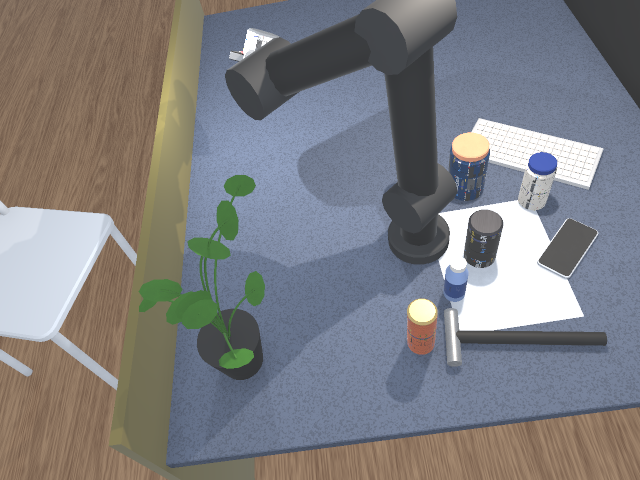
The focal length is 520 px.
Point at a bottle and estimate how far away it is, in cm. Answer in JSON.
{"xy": [456, 279], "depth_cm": 99.1}
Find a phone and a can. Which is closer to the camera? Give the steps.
Phone: pixel (567, 248), depth ≈ 108.3 cm
Can: pixel (421, 326), depth ≈ 90.0 cm
Depths: 90.0 < 108.3
Closer to the camera: can
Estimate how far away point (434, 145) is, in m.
0.908
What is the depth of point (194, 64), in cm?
160.8
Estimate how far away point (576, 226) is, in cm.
111.1
